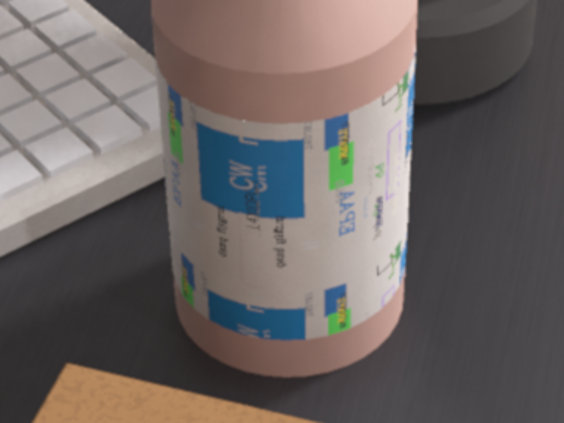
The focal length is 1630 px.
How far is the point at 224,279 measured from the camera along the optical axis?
1.470 feet

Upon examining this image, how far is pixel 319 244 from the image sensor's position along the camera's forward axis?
43.5 cm

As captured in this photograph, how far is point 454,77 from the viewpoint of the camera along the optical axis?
551 millimetres

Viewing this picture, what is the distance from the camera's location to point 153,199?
0.527 metres

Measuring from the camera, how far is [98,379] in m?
0.373

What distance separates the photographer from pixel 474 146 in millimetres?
545

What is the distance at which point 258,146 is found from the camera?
0.412m

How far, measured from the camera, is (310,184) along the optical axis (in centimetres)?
42.1
